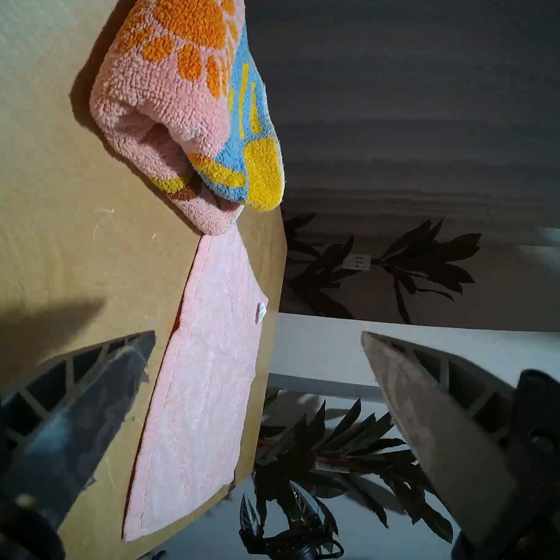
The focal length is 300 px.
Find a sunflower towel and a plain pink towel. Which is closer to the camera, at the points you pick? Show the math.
Sunflower towel: pixel (192, 92), depth ~ 14.0 cm
Plain pink towel: pixel (204, 385), depth ~ 32.1 cm
Comparison: 14.0 < 32.1
Closer to the camera: sunflower towel
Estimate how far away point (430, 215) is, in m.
1.411
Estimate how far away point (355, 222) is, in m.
1.550
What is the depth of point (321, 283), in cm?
143.7
